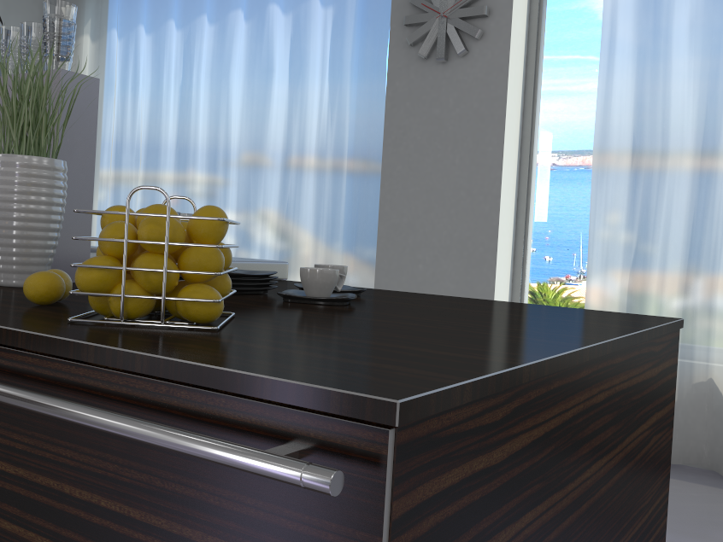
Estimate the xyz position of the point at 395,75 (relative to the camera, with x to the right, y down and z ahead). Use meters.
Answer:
(0.20, -1.14, 4.41)

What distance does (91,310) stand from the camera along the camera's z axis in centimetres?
108

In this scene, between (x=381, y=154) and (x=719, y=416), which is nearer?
(x=719, y=416)

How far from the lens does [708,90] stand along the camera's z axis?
3599 millimetres

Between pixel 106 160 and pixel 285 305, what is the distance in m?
4.98

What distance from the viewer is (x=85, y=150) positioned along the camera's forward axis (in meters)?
1.61

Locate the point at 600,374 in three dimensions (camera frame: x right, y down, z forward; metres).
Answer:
(0.35, 0.15, 1.11)

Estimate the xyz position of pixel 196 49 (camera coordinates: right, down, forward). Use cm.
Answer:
(-118, -160, 538)

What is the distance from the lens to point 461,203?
13.7ft

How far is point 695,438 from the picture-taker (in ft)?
12.0

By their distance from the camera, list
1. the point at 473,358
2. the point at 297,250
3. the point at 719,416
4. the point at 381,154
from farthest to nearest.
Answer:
the point at 297,250 > the point at 381,154 > the point at 719,416 > the point at 473,358

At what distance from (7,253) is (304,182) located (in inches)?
140

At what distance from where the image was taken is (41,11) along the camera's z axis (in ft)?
20.2

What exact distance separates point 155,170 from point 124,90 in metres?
0.72

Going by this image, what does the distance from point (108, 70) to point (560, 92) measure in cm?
357

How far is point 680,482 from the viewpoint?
135 inches

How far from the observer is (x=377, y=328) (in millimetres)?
1089

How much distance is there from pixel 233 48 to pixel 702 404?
3.67 meters

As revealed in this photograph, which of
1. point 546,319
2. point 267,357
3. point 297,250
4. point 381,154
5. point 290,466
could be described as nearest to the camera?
point 290,466

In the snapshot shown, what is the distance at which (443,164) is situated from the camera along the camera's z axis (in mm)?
4250

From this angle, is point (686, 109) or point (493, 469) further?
point (686, 109)

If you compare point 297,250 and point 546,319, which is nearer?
point 546,319

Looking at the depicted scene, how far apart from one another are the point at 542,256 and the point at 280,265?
7.78 ft
